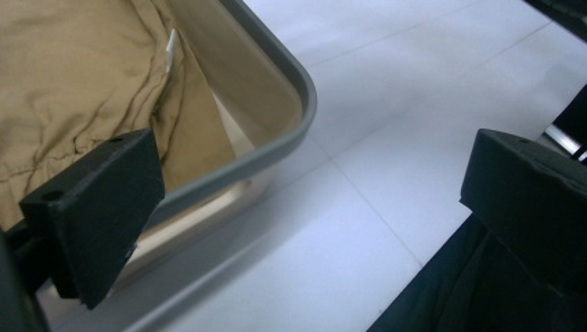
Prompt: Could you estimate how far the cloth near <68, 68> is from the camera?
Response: 19.7 cm

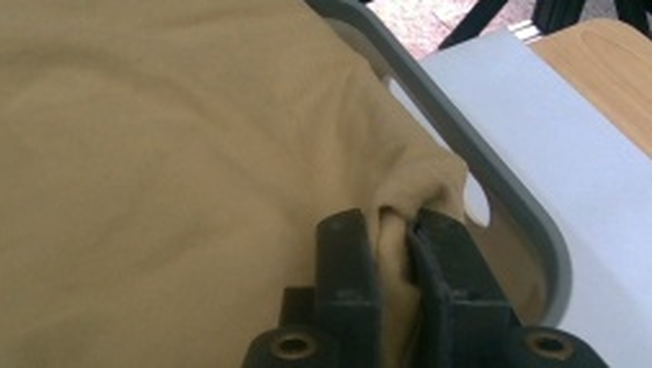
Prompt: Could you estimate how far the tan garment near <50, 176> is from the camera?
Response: 17.6 cm

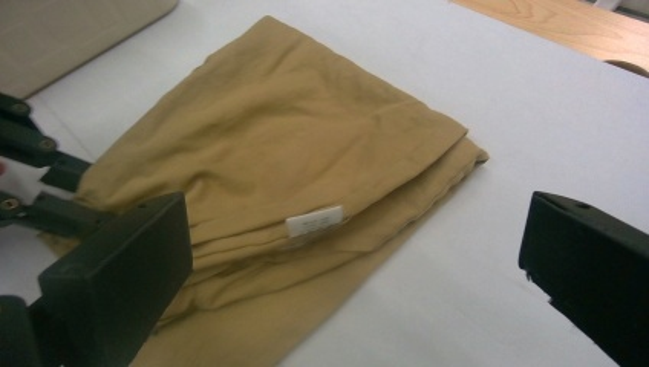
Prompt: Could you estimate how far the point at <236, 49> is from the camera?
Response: 22.5 cm

